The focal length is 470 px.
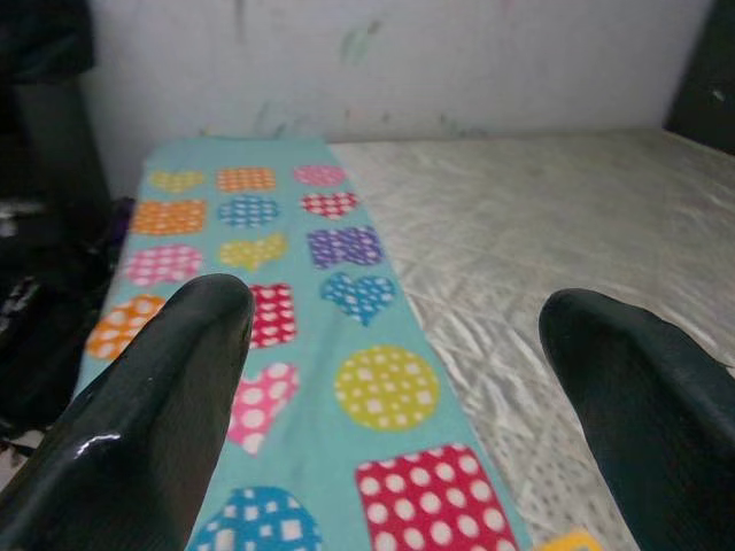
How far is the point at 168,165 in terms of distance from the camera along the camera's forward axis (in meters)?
1.126

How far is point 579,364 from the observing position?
8.9 cm

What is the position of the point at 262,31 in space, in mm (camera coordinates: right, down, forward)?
(-280, -630, 1206)

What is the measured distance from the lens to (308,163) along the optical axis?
1.208 meters

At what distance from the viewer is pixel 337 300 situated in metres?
0.741

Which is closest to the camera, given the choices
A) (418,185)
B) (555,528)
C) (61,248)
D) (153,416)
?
(153,416)

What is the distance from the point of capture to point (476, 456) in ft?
1.696

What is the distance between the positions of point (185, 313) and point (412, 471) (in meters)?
0.474

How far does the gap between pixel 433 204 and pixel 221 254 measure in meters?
0.490

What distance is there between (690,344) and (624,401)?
0.013m

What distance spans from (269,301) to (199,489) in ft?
2.174

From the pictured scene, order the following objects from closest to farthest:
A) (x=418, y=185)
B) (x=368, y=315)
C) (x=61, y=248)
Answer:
(x=368, y=315), (x=61, y=248), (x=418, y=185)

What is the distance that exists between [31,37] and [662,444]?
1063 mm

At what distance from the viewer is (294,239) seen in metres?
0.891

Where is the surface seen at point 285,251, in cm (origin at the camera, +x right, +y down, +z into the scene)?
(-15.5, -4.1, 85.3)

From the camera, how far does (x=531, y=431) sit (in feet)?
1.830

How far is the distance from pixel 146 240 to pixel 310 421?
0.508 m

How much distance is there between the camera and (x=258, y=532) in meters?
0.439

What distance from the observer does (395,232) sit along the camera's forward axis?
0.948m

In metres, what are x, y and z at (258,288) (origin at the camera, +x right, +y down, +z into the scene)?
(-0.180, 0.023, 0.754)

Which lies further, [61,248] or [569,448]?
[61,248]

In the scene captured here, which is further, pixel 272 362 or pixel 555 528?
pixel 272 362

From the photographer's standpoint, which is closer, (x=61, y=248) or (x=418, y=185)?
(x=61, y=248)
